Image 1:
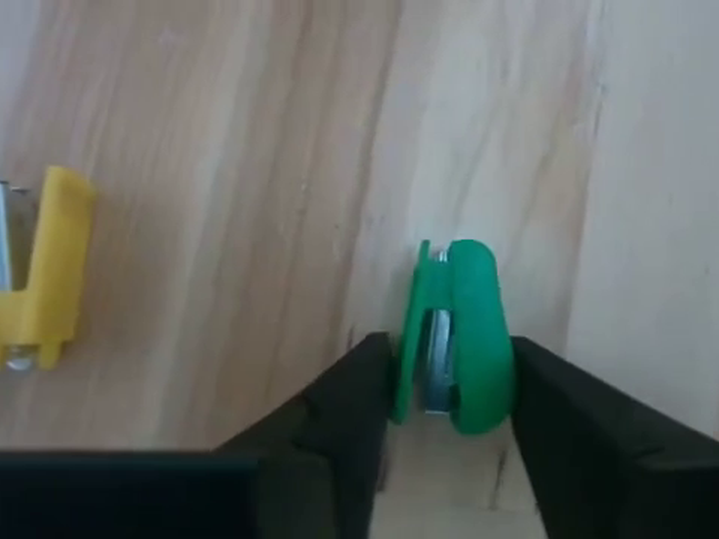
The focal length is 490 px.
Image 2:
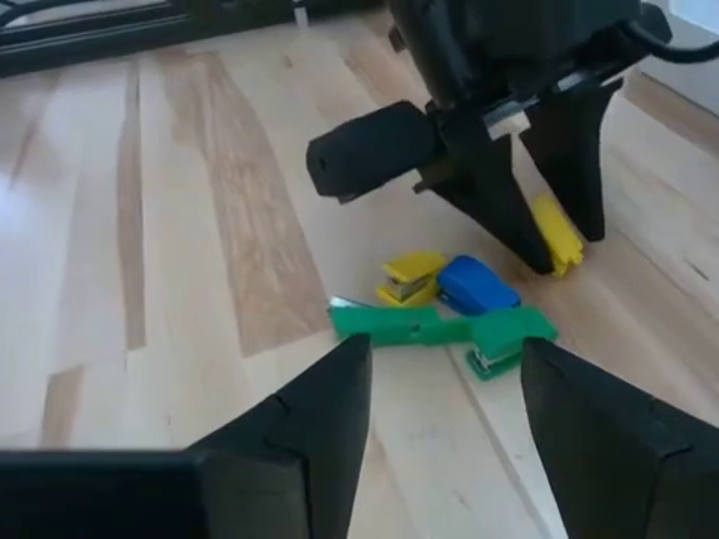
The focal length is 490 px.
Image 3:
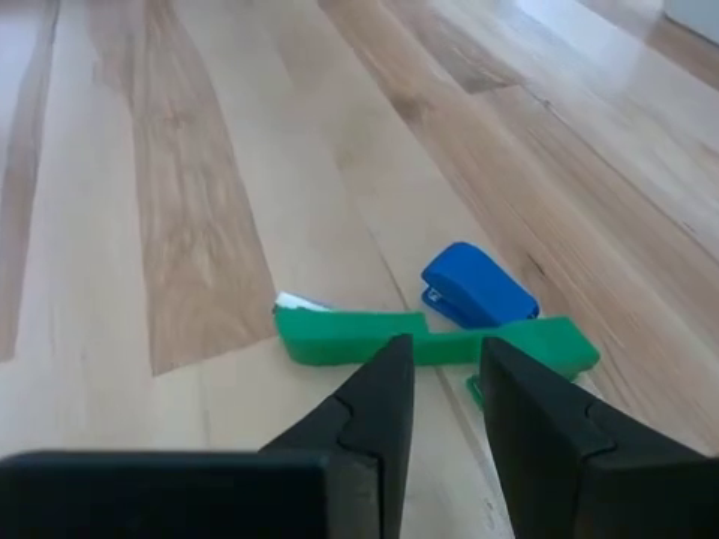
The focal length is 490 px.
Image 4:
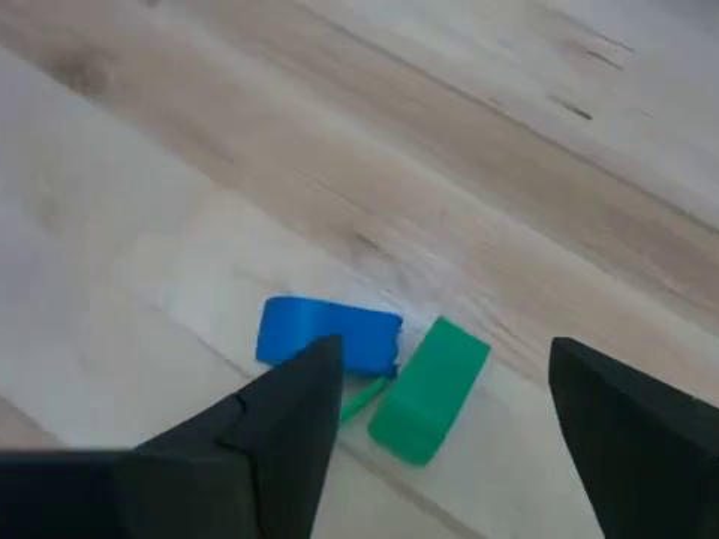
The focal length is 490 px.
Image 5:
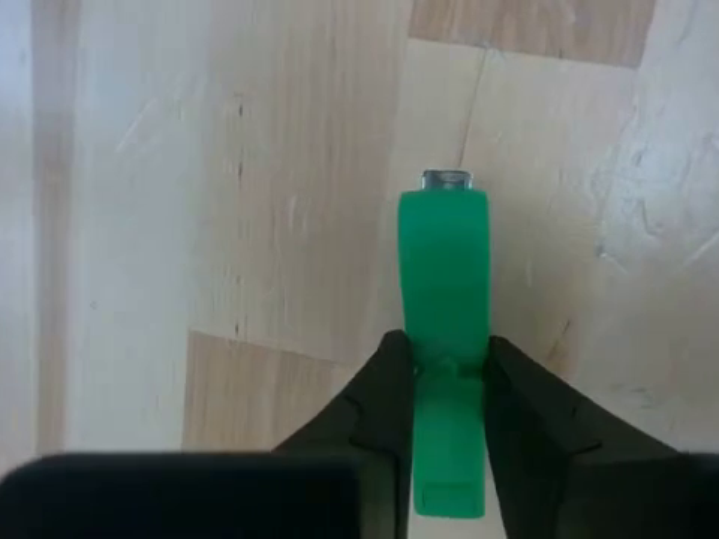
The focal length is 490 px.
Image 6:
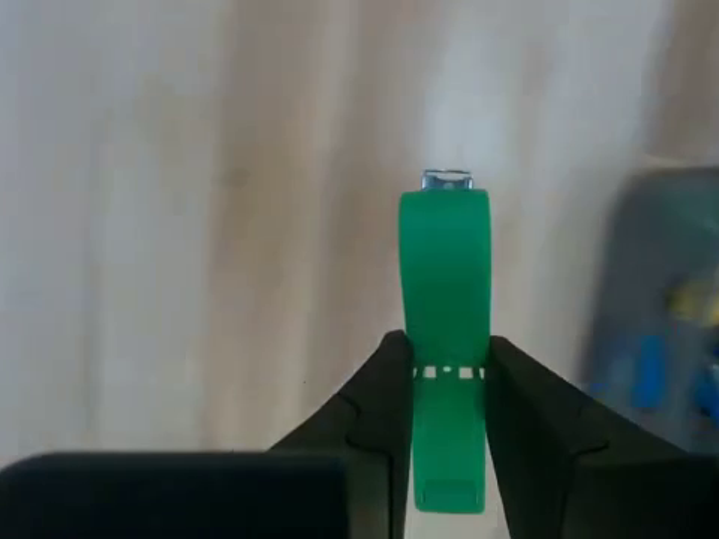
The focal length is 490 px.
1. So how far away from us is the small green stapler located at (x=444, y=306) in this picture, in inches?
Roughly 3.4 inches
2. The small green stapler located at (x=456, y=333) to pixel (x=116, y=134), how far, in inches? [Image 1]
Roughly 3.2 inches
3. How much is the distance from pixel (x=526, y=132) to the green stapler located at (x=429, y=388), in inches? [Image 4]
Roughly 3.9 inches
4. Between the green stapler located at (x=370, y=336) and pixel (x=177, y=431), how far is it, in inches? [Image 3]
Roughly 2.6 inches
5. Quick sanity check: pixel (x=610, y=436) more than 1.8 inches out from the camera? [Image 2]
Yes
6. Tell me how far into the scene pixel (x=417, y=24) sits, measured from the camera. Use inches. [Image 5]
Roughly 3.5 inches
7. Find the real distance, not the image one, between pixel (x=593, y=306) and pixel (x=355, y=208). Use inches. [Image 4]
Roughly 3.2 inches
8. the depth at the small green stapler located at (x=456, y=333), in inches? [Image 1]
Roughly 3.7 inches
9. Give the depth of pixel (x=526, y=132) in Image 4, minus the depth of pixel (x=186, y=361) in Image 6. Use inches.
-2.1 inches
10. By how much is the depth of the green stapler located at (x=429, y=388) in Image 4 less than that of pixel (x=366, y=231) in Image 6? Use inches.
3.5 inches
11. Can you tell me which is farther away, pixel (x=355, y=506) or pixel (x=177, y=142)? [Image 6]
Pixel (x=177, y=142)
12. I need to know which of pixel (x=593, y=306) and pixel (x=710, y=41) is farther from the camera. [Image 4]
Pixel (x=710, y=41)
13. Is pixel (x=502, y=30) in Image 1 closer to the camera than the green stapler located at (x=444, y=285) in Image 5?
No
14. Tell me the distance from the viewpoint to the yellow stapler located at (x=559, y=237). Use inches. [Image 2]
Roughly 9.3 inches
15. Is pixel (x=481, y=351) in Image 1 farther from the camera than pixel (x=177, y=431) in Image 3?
No
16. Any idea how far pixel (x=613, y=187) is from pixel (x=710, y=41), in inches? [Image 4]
Roughly 3.1 inches
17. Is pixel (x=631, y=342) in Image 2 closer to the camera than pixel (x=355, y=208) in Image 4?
No
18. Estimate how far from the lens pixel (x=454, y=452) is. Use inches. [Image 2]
Roughly 7.4 inches
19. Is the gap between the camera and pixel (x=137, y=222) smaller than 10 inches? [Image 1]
Yes
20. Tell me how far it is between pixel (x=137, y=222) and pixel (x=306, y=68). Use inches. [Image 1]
Roughly 2.0 inches
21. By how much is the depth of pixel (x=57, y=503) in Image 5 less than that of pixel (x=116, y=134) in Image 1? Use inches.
2.7 inches
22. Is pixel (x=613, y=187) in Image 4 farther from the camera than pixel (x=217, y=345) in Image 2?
No
